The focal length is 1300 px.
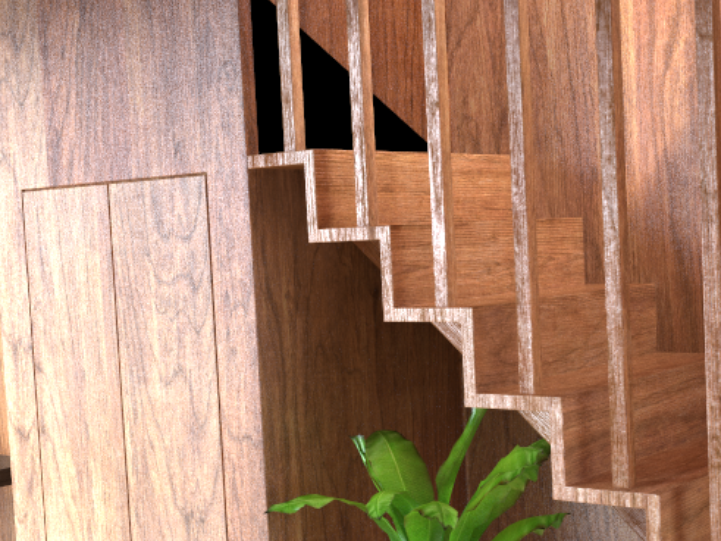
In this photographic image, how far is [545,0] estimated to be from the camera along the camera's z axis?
3.46 metres

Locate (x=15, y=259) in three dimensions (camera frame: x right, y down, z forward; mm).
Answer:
(-945, -29, 3605)

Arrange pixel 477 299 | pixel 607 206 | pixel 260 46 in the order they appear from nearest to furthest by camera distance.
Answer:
pixel 607 206, pixel 477 299, pixel 260 46

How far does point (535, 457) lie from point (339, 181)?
2.50ft

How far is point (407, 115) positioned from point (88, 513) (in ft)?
4.67

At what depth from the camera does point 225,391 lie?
3.12 m

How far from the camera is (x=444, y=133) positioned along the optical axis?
108 inches

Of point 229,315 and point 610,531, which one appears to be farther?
point 610,531

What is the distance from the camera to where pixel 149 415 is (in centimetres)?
330

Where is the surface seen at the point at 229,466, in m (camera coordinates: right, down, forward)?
(-0.31, 0.47, 3.13)

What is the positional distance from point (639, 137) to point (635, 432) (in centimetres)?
88

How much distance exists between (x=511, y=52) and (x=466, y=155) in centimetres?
77

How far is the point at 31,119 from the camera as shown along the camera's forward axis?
3523 millimetres

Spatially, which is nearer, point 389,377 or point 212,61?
point 212,61

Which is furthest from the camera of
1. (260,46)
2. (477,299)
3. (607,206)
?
(260,46)

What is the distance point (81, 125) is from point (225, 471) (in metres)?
0.98

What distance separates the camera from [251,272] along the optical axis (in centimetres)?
304

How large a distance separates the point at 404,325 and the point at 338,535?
60cm

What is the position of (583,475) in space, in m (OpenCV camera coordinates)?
(0.45, 0.41, 2.60)

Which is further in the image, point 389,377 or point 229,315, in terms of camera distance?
point 389,377

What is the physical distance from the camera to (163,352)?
10.7ft

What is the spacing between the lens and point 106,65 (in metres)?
3.32

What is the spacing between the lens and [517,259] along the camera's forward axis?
263 cm
